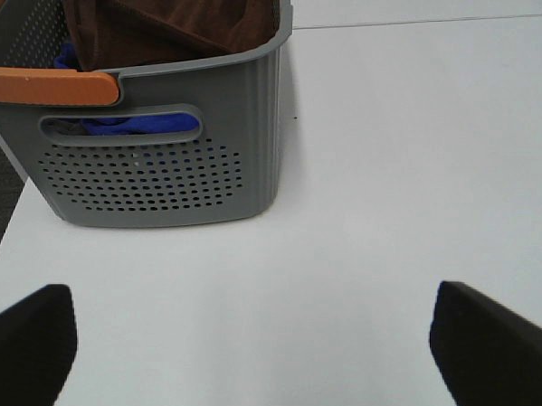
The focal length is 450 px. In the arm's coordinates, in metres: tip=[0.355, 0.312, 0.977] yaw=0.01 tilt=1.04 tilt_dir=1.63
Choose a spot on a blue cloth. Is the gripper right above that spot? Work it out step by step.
Blue cloth: pixel (176, 122)
Where the gripper would land: below the image
Gap right in the image ≈ -0.069 m
Gap up in the image ≈ 0.221 m
Image right, in the arm's axes = (cos(yaw), sin(yaw)) = (cos(0.01), sin(0.01)) = (1.000, 0.010)
Image up, in the arm's axes = (-sin(yaw), cos(yaw)) = (-0.010, 1.000)
Move = gap right · image right + gap up · image up = -0.069 · (1.000, 0.010) + 0.221 · (-0.010, 1.000) = (-0.071, 0.220) m
New position = tip + move = (0.355, 0.312) + (-0.071, 0.220) = (0.284, 0.532) m
Length of the move = √((-0.071)² + 0.220²) = 0.231 m
Lined up (within 0.02 m)? 0.231 ≥ 0.02, so no
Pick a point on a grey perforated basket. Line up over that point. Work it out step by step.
Grey perforated basket: pixel (208, 174)
Where the gripper would land: below the image
Gap right in the image ≈ -0.050 m
Gap up in the image ≈ 0.213 m
Image right, in the arm's axes = (cos(yaw), sin(yaw)) = (cos(0.01), sin(0.01)) = (1.000, 0.010)
Image up, in the arm's axes = (-sin(yaw), cos(yaw)) = (-0.010, 1.000)
Move = gap right · image right + gap up · image up = -0.050 · (1.000, 0.010) + 0.213 · (-0.010, 1.000) = (-0.052, 0.212) m
New position = tip + move = (0.355, 0.312) + (-0.052, 0.212) = (0.303, 0.524) m
Length of the move = √((-0.052)² + 0.212²) = 0.218 m
Lined up already (within 0.02 m)? 0.218 ≥ 0.02, so no
